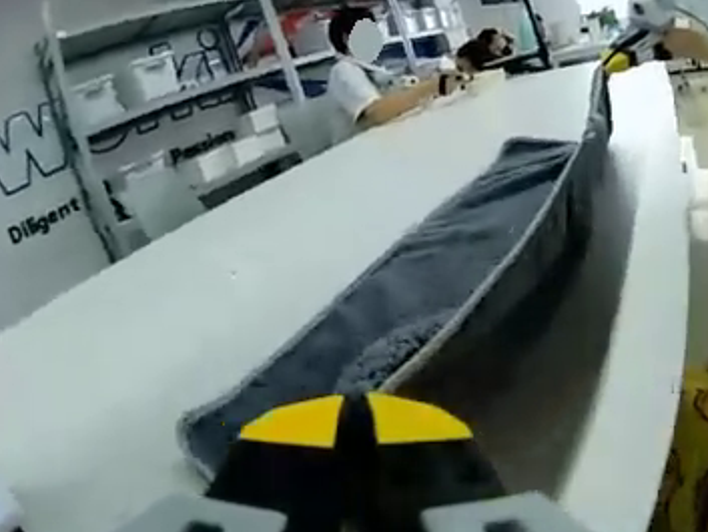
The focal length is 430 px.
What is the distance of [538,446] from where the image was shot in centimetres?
21.7

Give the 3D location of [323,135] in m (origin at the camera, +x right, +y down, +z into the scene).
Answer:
(-0.151, -0.632, 1.994)

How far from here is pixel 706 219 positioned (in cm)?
151.4

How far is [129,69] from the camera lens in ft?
5.976

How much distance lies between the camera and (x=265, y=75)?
296.4 centimetres

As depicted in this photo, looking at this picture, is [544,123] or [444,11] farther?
[444,11]

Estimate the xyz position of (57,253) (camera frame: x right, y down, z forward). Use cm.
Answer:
(-180.5, -0.2, 211.5)

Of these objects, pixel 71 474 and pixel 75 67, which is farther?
pixel 75 67

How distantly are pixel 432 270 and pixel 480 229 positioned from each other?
0.295 feet

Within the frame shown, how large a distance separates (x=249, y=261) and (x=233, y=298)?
0.125 m

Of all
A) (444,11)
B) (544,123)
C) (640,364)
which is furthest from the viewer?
(444,11)

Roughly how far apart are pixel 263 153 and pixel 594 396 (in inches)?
99.45

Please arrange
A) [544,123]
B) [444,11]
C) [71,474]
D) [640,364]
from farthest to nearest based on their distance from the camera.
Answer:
[444,11]
[544,123]
[71,474]
[640,364]

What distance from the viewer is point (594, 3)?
409.3cm

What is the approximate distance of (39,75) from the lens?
1.866 meters

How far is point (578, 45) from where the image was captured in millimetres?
2861

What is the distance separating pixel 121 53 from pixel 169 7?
1.730 feet

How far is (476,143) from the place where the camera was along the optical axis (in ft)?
2.935

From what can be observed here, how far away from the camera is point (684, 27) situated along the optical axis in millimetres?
450

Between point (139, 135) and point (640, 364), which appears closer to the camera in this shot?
point (640, 364)

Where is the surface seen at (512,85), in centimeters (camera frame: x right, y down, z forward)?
(68.7, -76.6, 161.6)

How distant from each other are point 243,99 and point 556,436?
10.655 feet

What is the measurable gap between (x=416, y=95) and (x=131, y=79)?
1492 mm
